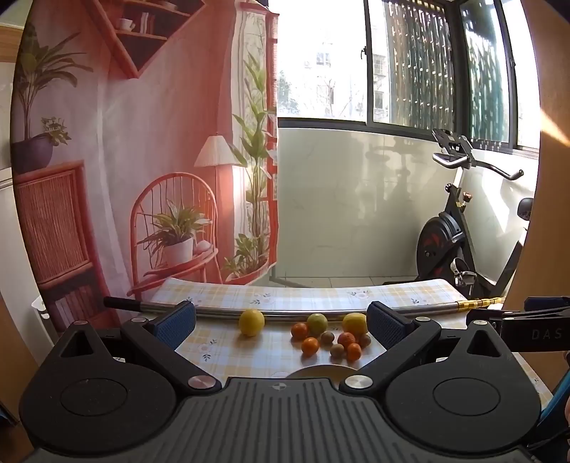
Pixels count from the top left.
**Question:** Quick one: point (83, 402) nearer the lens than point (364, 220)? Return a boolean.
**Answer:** true

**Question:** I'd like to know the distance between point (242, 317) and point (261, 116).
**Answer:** approximately 3.3 feet

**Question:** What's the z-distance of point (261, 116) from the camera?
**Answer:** approximately 3.9 feet

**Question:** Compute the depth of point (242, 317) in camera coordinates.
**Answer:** approximately 1.8 feet

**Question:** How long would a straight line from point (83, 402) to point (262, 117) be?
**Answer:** approximately 4.4 feet

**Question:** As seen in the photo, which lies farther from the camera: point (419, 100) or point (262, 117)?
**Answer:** point (419, 100)

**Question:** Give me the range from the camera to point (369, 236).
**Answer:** approximately 5.6 feet

